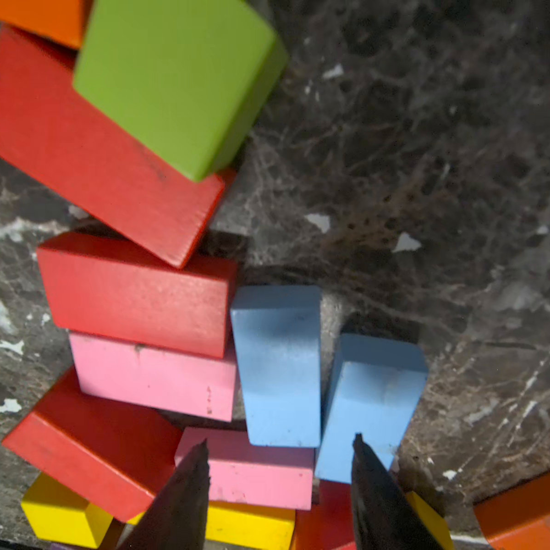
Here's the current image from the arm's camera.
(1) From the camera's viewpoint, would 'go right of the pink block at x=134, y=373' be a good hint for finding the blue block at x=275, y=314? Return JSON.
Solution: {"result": "yes"}
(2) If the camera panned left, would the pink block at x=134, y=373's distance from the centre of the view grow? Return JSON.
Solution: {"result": "no"}
